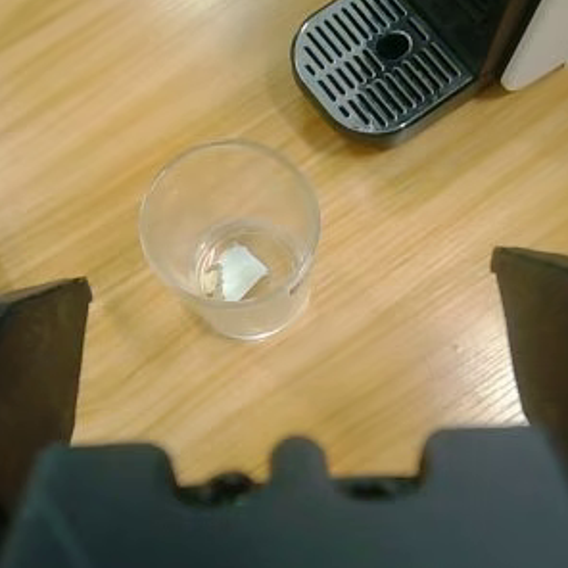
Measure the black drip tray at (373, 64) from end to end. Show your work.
Actual size ≈ 8.1 cm
Edge pixels: (323, 10), (421, 118)
Size in the image = √((421 − 323)² + (118 − 10)²) = 146 px
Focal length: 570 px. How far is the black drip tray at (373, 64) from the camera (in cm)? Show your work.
Depth = focal length × actual size ÷ size in the image = 570 × 8.1 ÷ 146 = 31.6 cm
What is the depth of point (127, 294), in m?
0.304
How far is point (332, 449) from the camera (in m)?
0.284
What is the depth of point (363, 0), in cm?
30.8
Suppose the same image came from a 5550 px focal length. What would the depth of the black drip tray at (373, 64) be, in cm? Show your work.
Depth = focal length × actual size ÷ size in the image = 5550 × 8.1 ÷ 146 = 307.9 cm
